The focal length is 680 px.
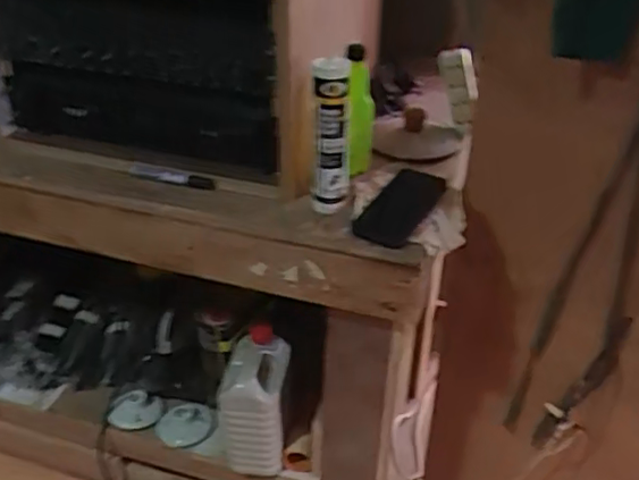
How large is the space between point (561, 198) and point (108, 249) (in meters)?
0.694

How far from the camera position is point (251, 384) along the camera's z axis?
3.872 ft

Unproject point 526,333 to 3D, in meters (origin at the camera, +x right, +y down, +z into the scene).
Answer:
(0.343, 0.154, 1.128)

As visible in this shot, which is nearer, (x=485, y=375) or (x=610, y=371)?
(x=610, y=371)

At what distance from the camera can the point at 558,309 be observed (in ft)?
3.405

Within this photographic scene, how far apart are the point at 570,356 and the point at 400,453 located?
2.352 ft

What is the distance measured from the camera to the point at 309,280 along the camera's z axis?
980mm

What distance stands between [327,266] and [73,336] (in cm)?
79.2

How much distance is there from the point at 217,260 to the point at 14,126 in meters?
0.420

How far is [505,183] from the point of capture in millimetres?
1026

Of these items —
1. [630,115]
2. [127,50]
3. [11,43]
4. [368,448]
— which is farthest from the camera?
[368,448]

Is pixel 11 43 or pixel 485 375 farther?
pixel 485 375

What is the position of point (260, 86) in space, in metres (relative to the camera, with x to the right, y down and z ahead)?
(-0.078, -0.204, 0.911)

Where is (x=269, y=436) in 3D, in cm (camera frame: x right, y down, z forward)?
(-8.8, 34.8, 121.2)

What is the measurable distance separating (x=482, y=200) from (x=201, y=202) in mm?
432

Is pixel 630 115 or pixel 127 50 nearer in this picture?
pixel 630 115

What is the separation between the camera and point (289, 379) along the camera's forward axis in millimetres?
1686

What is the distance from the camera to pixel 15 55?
1084 millimetres

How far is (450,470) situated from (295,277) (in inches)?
27.62

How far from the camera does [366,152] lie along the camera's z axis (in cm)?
109.4

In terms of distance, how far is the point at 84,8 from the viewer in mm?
916

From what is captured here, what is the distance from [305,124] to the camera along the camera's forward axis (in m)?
0.922

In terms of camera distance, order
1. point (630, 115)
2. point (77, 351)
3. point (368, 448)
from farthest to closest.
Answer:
1. point (77, 351)
2. point (368, 448)
3. point (630, 115)
